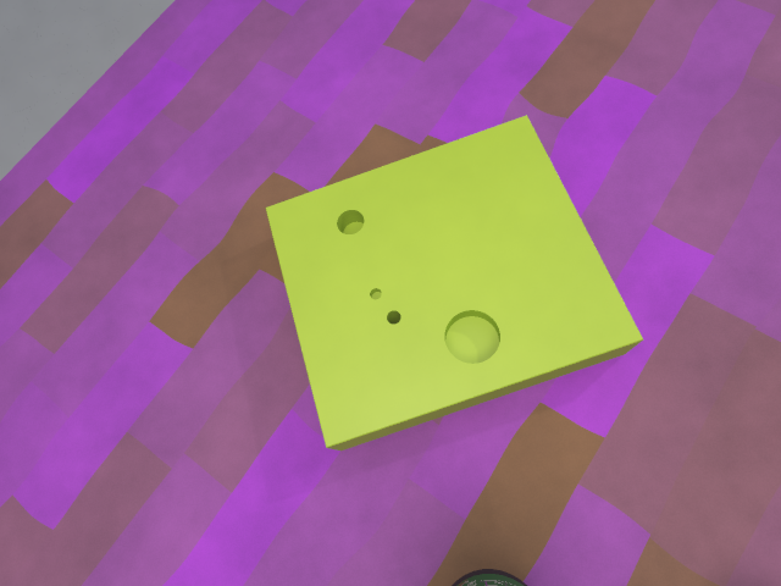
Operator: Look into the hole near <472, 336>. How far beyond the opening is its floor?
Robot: 1.2 cm.
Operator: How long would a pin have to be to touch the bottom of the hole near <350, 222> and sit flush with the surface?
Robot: 1.6 cm.
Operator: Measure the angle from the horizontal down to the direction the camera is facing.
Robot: 69 deg.
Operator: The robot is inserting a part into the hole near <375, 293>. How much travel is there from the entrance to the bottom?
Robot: 0.6 cm.
